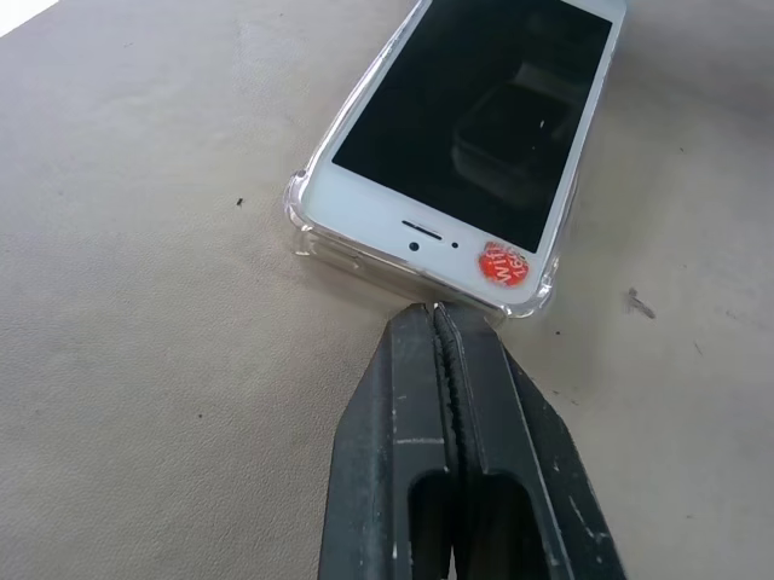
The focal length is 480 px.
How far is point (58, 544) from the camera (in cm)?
7.5
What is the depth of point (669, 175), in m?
0.134
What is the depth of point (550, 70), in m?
0.131
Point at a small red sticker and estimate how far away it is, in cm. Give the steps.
Pixel: (503, 265)
Endpoints: (479, 255), (525, 277)
Apparent span = √((525 - 479)² + (277 - 255)²) = 51 px
Real span ≈ 1.1 cm
Depth = focal length · real span / apparent span = 480 · 1.1 / 51 = 10.4 cm
